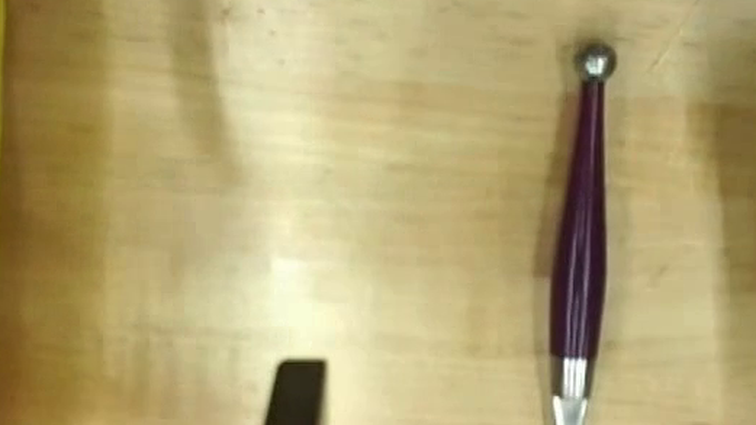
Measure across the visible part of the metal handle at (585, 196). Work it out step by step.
Physical size ≈ 8.5 cm
Endpoints: (573, 358), (597, 44)
Size in the image = sqrt((597 - 573)^2 + (358 - 44)^2) = 315 px
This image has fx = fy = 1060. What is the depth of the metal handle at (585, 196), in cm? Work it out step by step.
Distance = focal length * physical size / size in the image = 1060 * 8.5 / 315 = 28.6 cm
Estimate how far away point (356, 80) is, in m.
0.29
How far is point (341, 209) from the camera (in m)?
0.29
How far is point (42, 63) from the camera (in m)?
0.29
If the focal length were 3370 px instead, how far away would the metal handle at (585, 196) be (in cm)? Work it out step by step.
Distance = focal length * physical size / size in the image = 3370 * 8.5 / 315 = 90.9 cm
